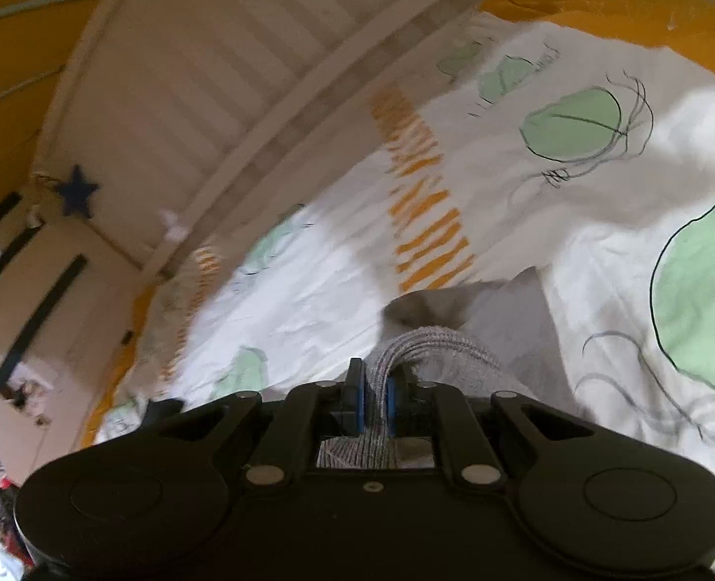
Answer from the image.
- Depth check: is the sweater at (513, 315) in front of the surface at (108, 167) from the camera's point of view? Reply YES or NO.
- YES
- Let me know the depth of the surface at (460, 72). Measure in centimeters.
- 65.1 cm
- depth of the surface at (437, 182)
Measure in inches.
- 18.0 in
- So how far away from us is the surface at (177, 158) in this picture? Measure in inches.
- 44.6 in
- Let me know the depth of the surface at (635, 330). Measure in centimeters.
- 17.2 cm
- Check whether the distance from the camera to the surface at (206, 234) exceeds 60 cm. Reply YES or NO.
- YES
